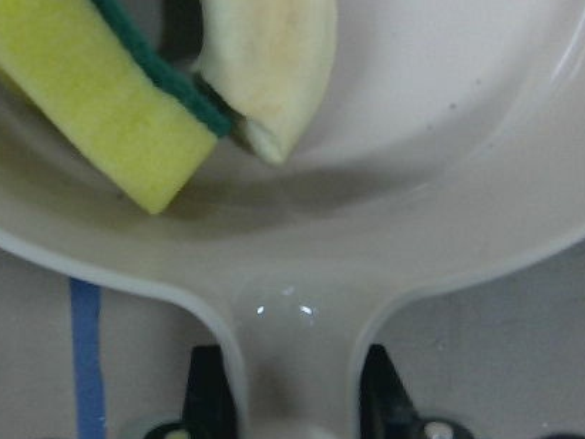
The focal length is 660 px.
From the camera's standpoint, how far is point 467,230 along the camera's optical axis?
0.548 ft

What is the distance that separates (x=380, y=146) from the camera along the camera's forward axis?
7.76 inches

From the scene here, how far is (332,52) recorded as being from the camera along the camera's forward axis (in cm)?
17.5

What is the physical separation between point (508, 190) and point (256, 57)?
7.3cm

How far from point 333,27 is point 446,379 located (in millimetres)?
130

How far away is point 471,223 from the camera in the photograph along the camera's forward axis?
0.17 meters

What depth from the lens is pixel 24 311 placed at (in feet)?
0.67

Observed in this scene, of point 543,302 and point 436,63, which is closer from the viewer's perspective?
point 436,63

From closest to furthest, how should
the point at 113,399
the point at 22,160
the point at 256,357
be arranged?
the point at 256,357
the point at 22,160
the point at 113,399

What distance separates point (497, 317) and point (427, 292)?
0.326 ft

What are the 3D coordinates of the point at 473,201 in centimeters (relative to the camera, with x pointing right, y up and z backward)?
(4.8, 0.5, -17.9)

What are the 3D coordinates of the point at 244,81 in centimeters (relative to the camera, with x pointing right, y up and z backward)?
(-1.2, 3.5, -17.0)

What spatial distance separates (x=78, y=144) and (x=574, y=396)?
19.6 centimetres

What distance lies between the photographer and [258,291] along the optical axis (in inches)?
5.78

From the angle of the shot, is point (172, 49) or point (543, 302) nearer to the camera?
point (172, 49)

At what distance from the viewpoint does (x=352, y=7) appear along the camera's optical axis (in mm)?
196

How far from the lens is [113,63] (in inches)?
5.82

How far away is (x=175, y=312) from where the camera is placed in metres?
0.21

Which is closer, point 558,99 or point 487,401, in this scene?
point 558,99

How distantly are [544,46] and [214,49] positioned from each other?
0.320 ft

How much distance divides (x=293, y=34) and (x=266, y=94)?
0.02 metres

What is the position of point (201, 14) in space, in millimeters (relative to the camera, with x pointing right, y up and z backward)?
(-26, 59, -192)

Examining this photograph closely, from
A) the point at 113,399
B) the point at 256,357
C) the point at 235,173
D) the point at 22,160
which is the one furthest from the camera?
the point at 113,399
